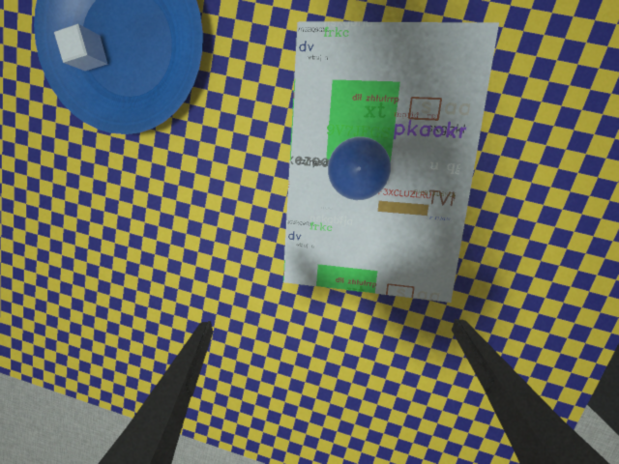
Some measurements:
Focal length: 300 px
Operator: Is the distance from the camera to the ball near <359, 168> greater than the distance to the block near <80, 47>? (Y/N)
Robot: N.
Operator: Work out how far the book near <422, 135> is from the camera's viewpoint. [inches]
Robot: 8.6 inches.
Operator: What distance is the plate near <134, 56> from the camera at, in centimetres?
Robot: 24.5 centimetres.
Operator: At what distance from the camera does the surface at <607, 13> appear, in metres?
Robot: 0.199 metres.
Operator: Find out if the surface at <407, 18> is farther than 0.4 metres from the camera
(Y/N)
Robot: N.
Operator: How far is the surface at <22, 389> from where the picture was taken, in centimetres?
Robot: 125.9 centimetres.
